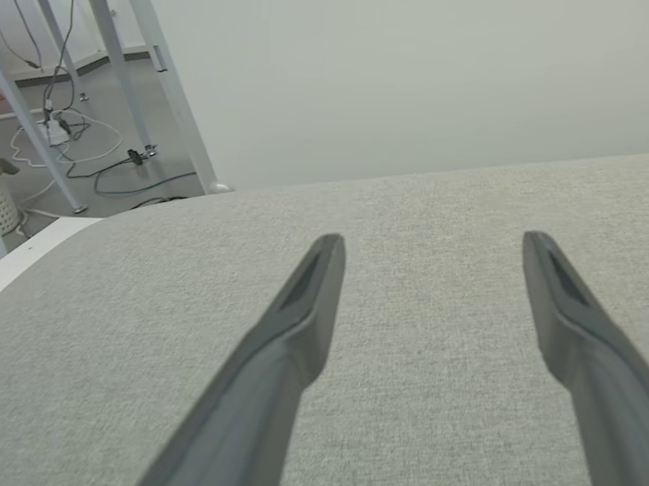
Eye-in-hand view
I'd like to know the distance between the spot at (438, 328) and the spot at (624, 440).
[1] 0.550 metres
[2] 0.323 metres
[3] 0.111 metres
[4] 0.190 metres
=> 4
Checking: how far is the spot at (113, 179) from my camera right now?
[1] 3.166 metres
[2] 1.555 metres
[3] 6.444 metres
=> 2
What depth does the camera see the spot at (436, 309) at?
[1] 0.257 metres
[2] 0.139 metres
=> 1
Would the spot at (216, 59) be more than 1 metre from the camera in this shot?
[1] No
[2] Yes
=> 1
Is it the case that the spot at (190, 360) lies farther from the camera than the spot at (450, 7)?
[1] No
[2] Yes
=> 1
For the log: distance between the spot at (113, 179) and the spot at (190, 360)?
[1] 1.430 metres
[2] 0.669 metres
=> 1
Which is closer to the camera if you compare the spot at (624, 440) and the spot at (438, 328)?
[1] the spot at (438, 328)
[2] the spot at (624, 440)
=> 2
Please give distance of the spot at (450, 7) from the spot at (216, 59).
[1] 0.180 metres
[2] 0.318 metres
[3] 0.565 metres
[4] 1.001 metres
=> 2
